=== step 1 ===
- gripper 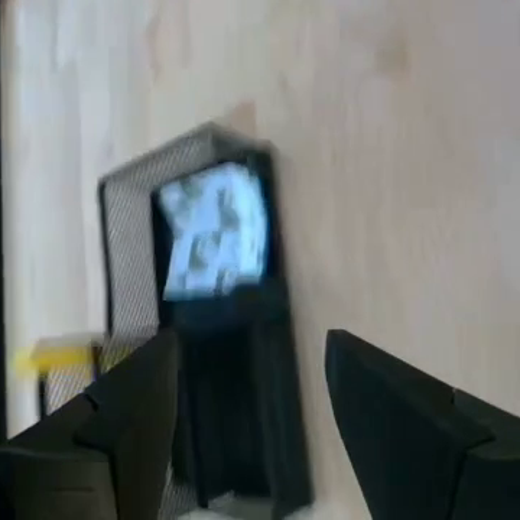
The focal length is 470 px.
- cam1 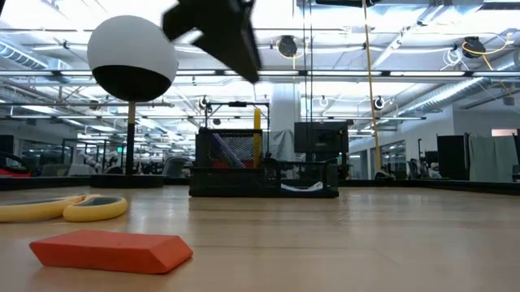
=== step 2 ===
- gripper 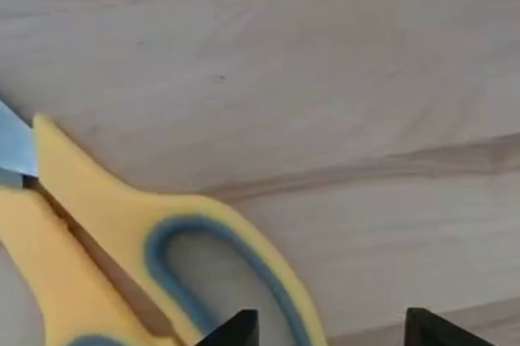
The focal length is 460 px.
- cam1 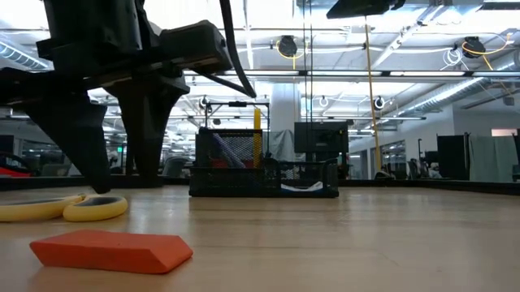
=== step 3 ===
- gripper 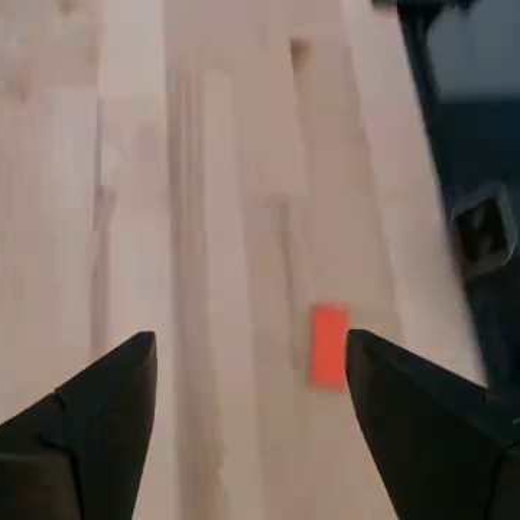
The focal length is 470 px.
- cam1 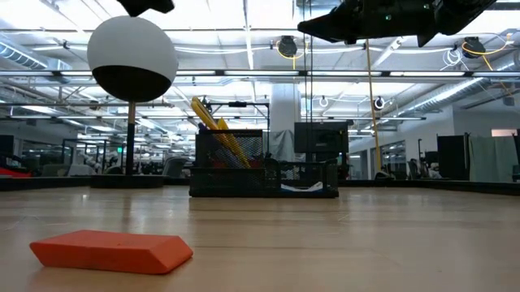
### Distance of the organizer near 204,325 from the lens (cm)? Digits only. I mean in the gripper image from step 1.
25.0

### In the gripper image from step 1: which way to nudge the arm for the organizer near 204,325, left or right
left

